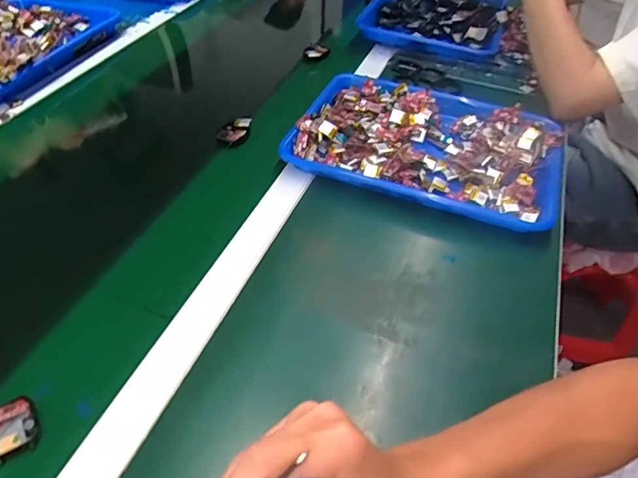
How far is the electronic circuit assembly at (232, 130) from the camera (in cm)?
68.8
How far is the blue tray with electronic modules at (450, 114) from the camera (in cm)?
66.5
